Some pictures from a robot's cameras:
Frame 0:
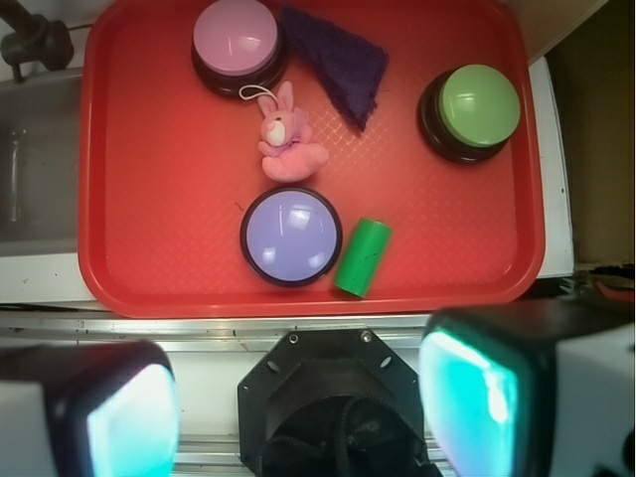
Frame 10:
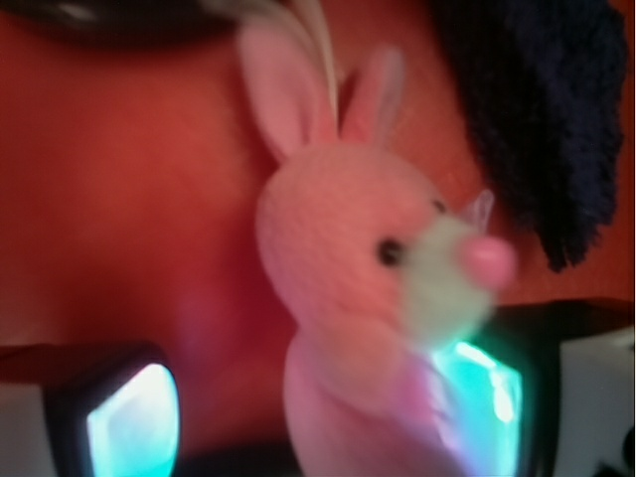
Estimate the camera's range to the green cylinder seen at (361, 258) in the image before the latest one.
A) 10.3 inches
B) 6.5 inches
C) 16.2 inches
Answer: A) 10.3 inches
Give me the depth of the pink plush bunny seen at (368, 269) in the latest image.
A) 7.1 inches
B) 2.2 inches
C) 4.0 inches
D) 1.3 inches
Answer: B) 2.2 inches
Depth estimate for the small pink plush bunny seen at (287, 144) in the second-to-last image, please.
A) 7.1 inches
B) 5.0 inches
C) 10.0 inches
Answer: C) 10.0 inches
